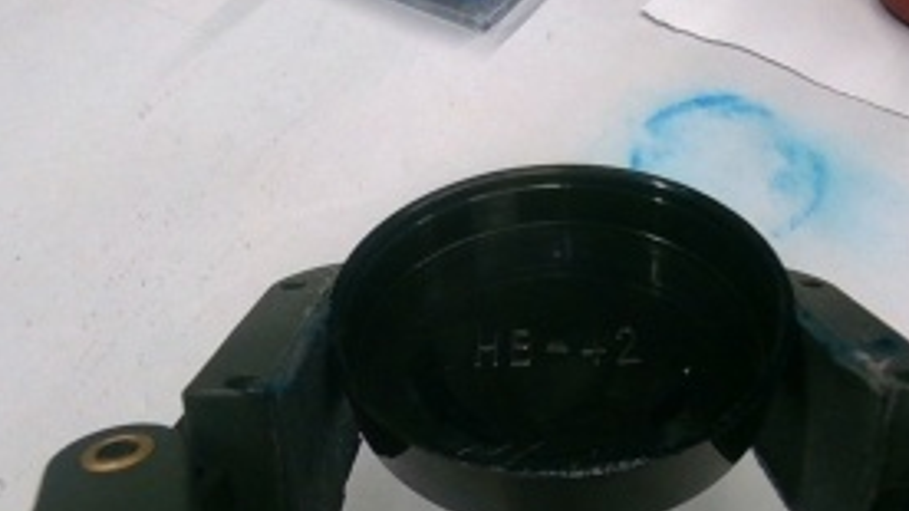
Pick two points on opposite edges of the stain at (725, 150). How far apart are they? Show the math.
Physical size ≈ 4.8 cm
Opposite edges: (651, 112), (821, 200)
Size in pixels = √((821 − 651)² + (200 − 112)²) = 191 px
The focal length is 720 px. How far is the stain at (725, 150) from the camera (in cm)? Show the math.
Distance = focal length × physical size ÷ size in pixels = 720 × 4.8 ÷ 191 = 18.1 cm
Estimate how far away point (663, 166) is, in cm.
17.3
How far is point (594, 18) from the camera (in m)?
0.204
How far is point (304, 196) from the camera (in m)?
0.186
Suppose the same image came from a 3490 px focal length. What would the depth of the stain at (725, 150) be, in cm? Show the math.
Distance = focal length × physical size ÷ size in pixels = 3490 × 4.8 ÷ 191 = 87.7 cm
